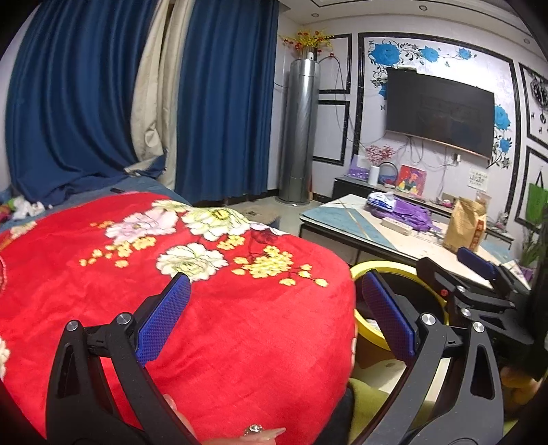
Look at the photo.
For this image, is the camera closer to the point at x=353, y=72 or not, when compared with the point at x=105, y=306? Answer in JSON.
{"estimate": false}

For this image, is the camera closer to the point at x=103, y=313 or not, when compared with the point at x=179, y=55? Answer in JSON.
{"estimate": true}

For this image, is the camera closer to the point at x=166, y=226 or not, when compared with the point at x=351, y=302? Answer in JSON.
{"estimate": false}

